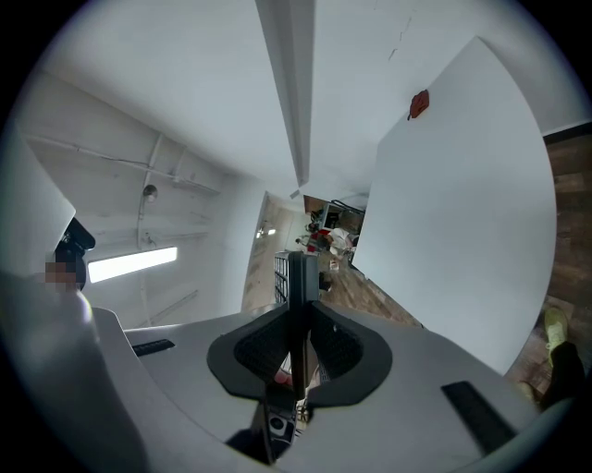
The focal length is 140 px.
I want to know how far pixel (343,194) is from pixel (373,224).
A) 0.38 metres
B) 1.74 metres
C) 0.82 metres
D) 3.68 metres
B

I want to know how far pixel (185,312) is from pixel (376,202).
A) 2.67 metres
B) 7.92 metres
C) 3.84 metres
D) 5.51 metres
C

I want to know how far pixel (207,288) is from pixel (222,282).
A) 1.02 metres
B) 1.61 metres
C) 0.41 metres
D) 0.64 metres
C

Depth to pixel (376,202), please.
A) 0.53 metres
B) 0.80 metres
B

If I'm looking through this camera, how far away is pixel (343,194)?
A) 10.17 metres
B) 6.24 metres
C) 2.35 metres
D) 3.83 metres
C

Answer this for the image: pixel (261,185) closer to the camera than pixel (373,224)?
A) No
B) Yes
A

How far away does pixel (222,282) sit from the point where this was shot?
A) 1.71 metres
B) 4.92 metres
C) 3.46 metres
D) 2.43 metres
D

